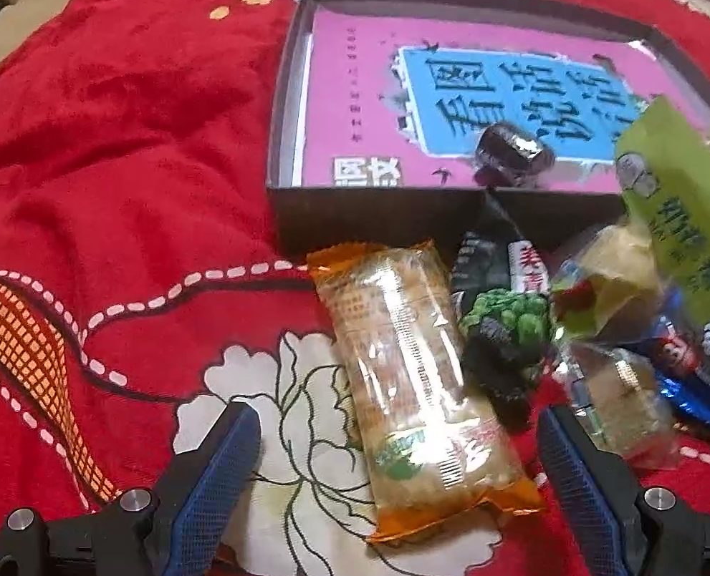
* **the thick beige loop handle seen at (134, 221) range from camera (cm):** Not in the image
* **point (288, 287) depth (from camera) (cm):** 15.8
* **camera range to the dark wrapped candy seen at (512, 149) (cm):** 17.5
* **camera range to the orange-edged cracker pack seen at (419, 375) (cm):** 12.0
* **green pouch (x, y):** (691, 217)
